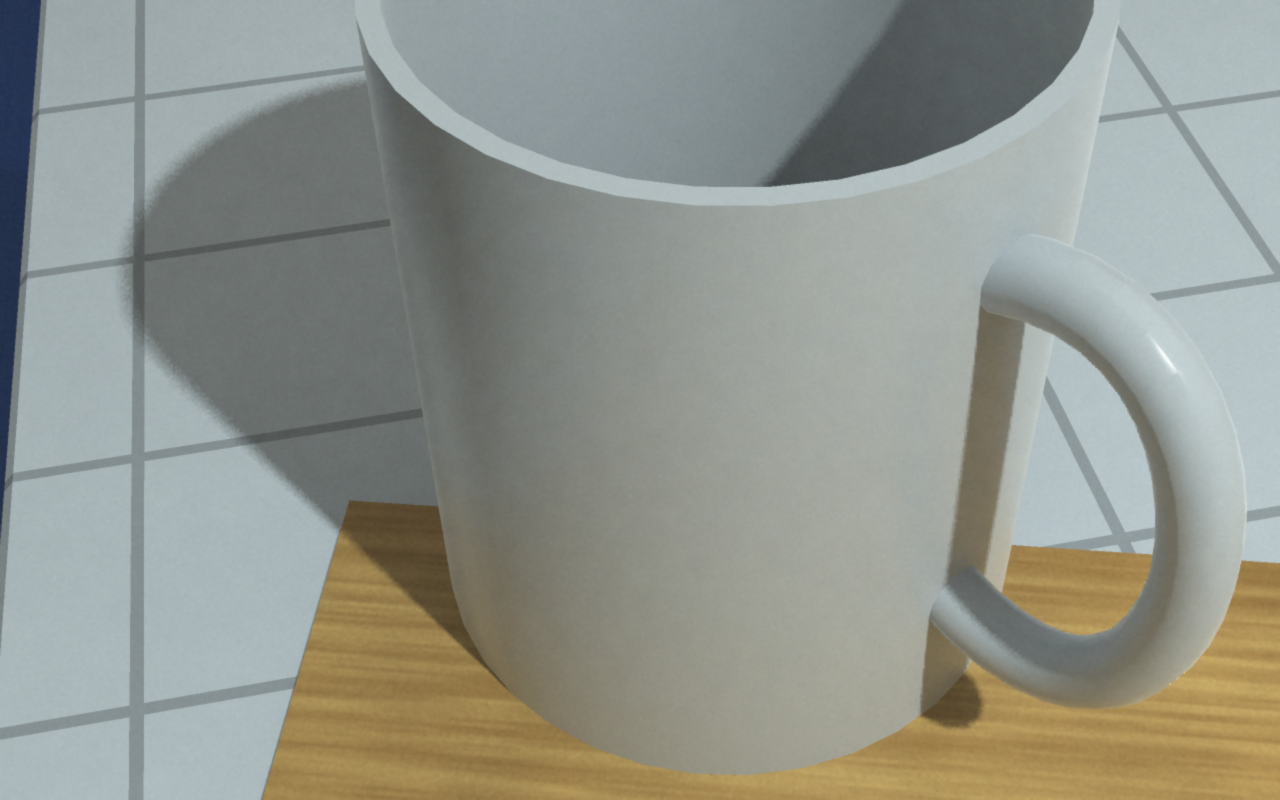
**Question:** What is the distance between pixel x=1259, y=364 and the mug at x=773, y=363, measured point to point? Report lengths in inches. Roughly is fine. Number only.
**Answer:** 6

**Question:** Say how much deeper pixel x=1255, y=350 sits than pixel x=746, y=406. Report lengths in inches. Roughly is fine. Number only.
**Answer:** 5

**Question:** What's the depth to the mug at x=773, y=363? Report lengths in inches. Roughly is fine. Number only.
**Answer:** 8

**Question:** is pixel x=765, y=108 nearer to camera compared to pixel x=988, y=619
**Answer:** No

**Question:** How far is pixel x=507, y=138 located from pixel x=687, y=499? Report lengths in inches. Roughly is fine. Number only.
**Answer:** 3

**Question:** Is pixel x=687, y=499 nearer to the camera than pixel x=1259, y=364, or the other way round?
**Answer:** pixel x=687, y=499

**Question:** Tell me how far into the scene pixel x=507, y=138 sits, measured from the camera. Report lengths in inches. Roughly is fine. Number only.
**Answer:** 10

